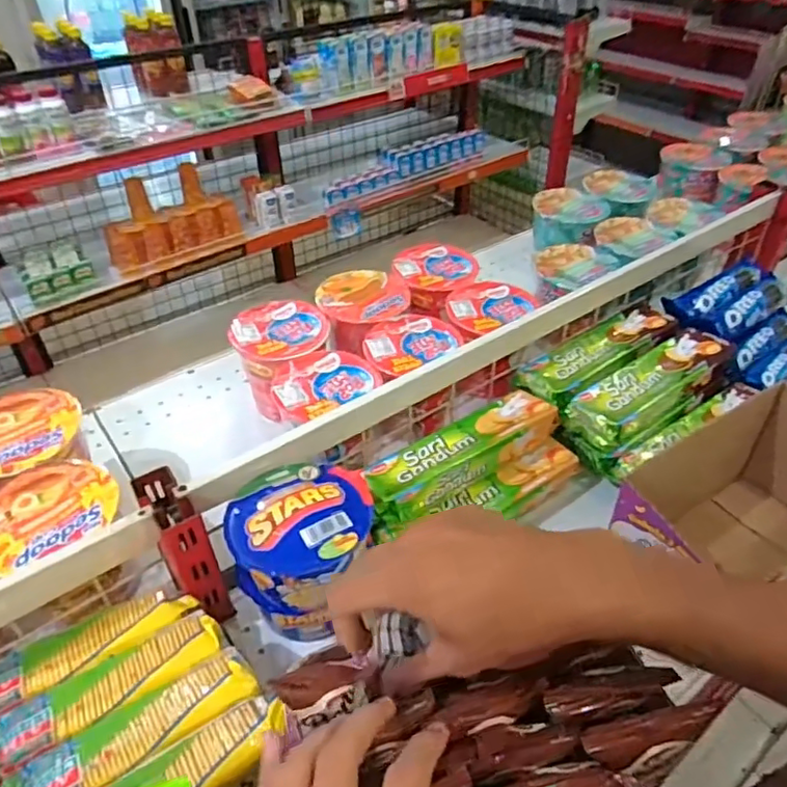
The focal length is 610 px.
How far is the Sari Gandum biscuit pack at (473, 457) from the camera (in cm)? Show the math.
Opposite edges: (375, 514), (555, 406)
True size ≈ 19.9 cm
Size in the image = √((555 − 375)² + (514 − 406)²) = 210 px
Depth = focal length × true size / size in the image = 610 × 19.9 / 210 = 57.8 cm
